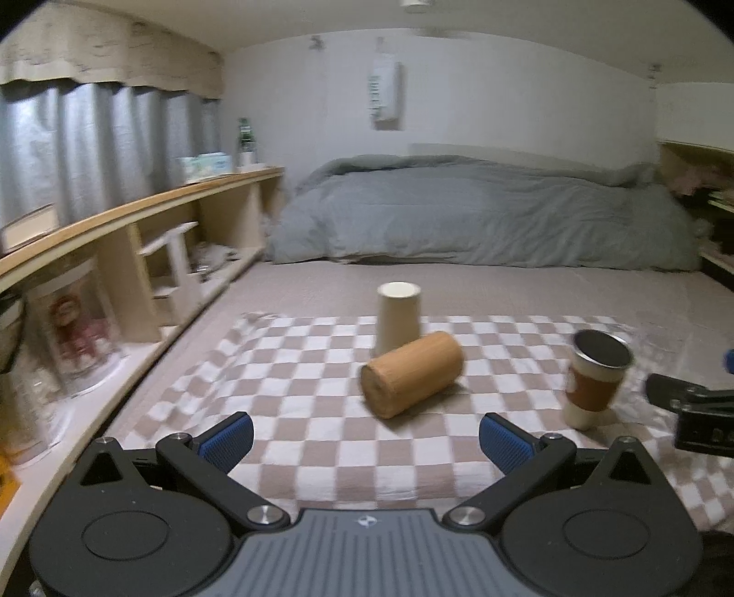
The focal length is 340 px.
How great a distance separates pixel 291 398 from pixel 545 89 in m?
1.672

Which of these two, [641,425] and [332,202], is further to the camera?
[332,202]

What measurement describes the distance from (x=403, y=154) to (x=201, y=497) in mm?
1528

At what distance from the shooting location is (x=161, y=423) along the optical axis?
0.415 m

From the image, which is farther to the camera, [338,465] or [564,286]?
[564,286]

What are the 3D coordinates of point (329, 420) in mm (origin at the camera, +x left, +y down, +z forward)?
(43, 105, 398)

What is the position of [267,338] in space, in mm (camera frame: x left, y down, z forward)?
(168, 9, 569)

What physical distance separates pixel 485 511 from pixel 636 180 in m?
1.950

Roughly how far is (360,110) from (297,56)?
0.408 m

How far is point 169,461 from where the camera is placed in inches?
3.00

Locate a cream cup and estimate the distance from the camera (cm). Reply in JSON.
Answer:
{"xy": [398, 314], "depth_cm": 46.6}

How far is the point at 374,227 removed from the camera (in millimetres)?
1099

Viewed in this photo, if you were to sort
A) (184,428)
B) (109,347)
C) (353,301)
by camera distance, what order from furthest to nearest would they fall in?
(353,301) → (109,347) → (184,428)

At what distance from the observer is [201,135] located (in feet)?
3.805

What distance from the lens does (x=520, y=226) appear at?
1103mm

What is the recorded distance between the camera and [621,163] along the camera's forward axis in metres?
1.215

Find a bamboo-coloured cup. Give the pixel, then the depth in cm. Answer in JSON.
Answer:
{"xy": [410, 374], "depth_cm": 38.2}

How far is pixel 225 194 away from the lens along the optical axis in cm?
111.9

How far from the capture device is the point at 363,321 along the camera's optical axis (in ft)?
2.012

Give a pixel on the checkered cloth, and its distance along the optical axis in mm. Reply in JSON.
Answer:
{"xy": [284, 441], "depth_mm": 368}
